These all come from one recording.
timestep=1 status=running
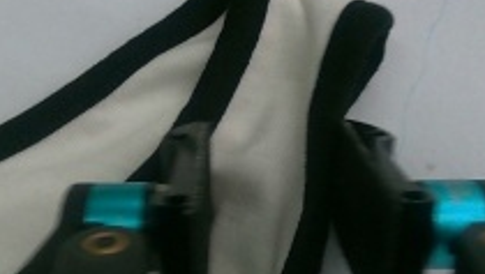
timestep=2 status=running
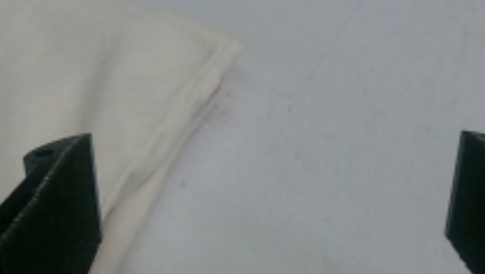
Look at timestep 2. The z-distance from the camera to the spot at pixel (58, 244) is 3 inches.
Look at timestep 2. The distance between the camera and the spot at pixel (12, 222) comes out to 3 inches.
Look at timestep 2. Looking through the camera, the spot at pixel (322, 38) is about 10 inches away.
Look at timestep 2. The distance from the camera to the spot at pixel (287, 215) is 7 inches.
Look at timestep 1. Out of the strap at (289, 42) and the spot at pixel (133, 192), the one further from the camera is the strap at (289, 42).
